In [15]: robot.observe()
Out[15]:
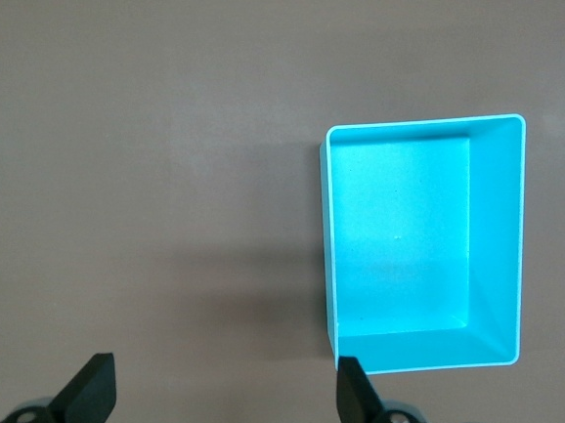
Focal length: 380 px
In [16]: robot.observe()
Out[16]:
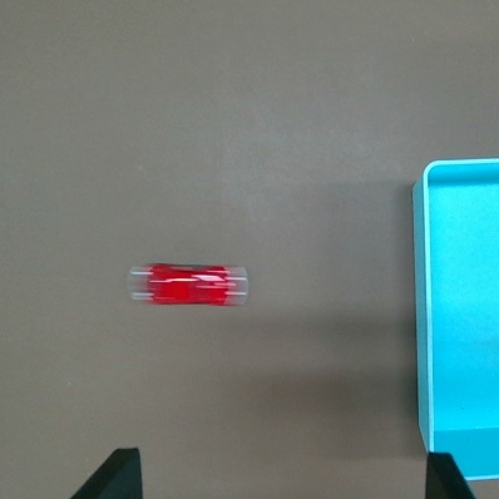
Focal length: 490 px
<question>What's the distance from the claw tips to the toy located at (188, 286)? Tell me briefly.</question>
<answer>Estimated at 43.1 centimetres.</answer>
